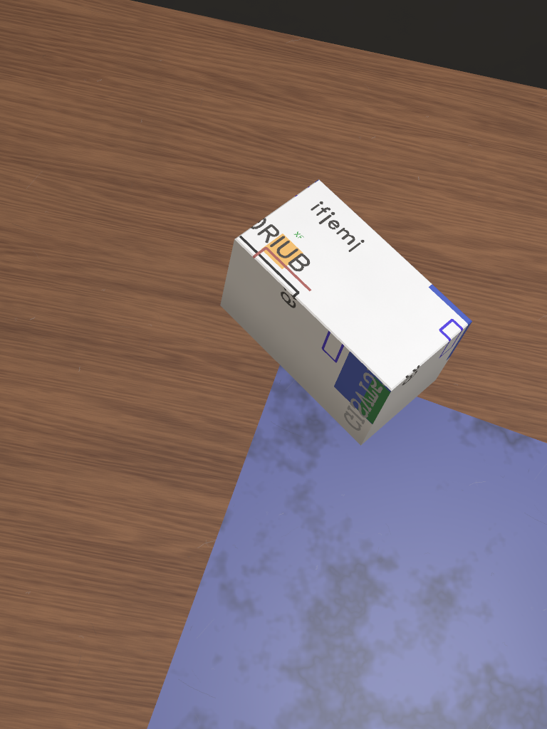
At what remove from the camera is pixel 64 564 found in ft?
1.910

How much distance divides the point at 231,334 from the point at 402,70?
0.257 m

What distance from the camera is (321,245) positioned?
2.010 ft

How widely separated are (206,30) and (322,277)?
265mm

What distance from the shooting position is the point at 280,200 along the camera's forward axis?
0.715 m

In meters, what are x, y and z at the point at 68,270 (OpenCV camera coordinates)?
(-0.125, -0.057, 0.667)

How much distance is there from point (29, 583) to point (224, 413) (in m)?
0.146

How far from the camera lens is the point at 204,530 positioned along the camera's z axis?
60.3 cm

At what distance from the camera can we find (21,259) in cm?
66.5

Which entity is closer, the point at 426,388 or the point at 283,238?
the point at 283,238

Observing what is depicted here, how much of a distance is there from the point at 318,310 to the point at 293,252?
0.126ft

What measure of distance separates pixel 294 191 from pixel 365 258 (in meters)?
0.125

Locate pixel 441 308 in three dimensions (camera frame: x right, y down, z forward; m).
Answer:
(0.093, -0.031, 0.605)

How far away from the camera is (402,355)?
587 mm

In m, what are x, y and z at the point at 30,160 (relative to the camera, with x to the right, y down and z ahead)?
(-0.155, -0.130, 0.700)

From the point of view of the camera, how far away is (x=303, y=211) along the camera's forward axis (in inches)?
24.47

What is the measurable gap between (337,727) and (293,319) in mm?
218

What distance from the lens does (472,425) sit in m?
0.659

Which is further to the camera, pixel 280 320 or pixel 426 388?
pixel 426 388

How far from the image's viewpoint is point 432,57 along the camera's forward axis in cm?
103.6

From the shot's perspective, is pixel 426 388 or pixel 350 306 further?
pixel 426 388
